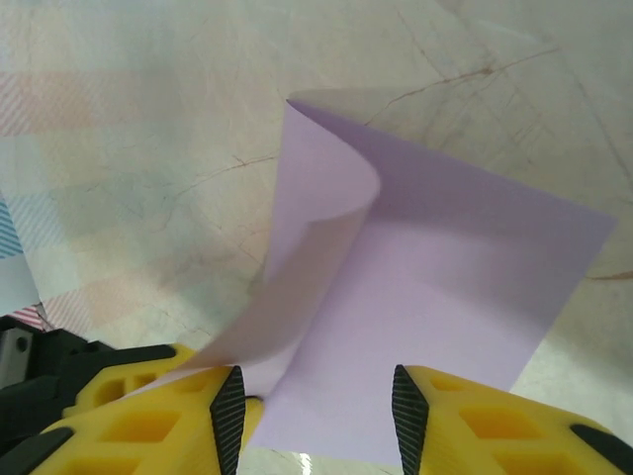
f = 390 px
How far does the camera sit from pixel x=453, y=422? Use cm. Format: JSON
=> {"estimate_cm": 6.4}
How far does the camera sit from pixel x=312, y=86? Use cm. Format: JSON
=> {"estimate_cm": 12.2}
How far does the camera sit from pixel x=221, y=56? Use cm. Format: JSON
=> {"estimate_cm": 14.6}
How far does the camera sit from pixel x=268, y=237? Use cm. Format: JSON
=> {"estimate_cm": 16.1}
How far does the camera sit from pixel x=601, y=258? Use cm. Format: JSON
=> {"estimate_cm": 8.4}
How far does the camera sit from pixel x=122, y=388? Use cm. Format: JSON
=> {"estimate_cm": 14.3}
